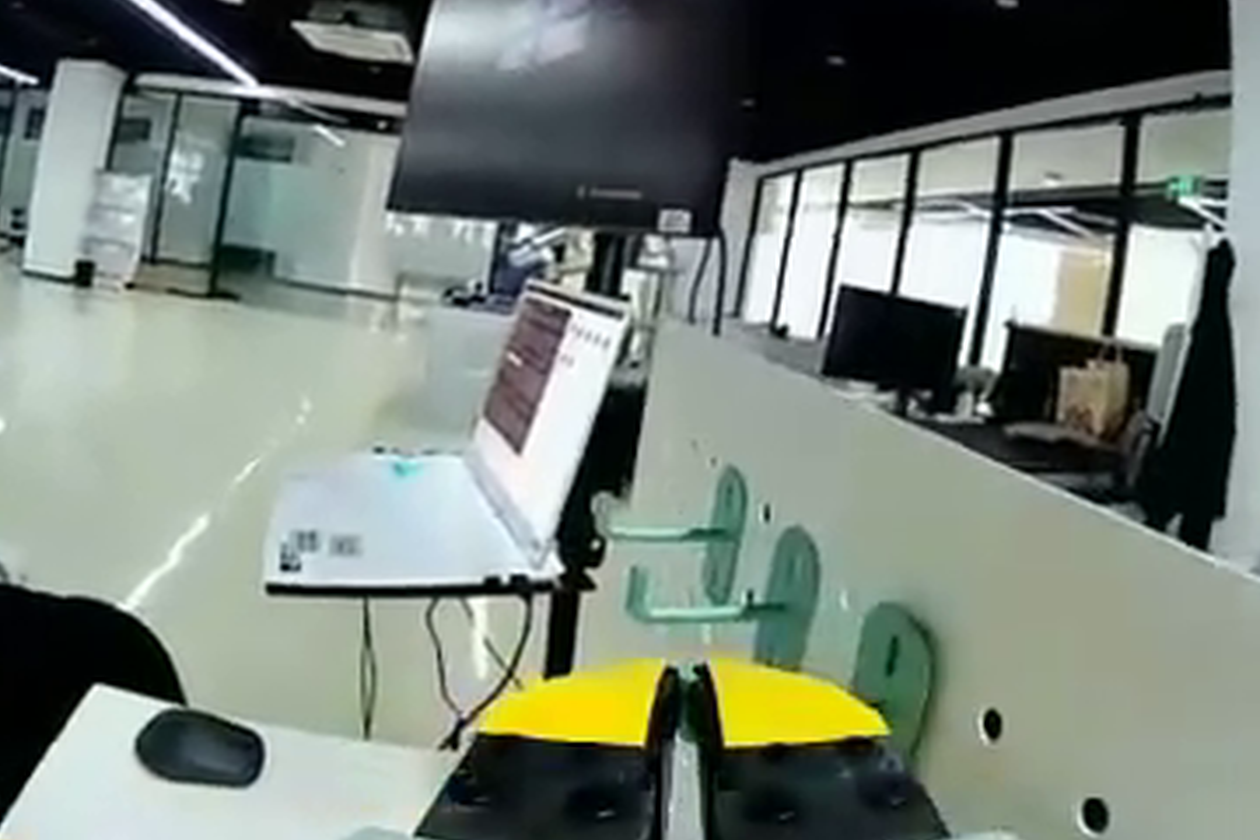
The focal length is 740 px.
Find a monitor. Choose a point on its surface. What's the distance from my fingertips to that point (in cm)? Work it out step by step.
Where the fingertips would meet: at (733, 619), depth ~ 12.8 cm
Monitor: at (894, 344), depth ~ 280.5 cm
Ahead = object depth - fingertip depth = 280.5 - 12.8 = 267.7 cm
Right of the fingertips ~ 85.8 cm
Down from the fingertips ~ 5.2 cm
Straight-line distance = sqrt(ahead**2 + right**2 + down**2) = sqrt(267.7**2 + 85.8**2 + 5.2**2) = 281.2 cm
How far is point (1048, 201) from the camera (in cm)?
395.8
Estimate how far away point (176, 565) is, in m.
2.029
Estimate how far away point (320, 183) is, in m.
4.907
